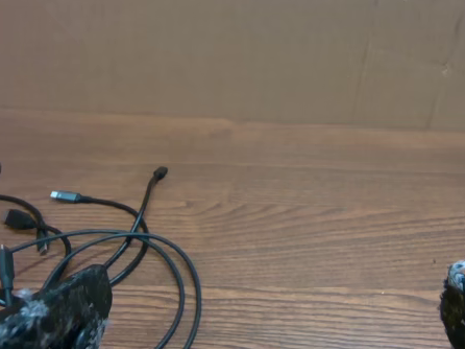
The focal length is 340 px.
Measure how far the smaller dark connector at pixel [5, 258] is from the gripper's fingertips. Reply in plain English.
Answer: I'd put it at 0.263 metres.
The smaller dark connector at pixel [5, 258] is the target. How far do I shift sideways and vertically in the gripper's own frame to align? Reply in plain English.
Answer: Move the gripper 0.208 metres to the left and 0.102 metres down.
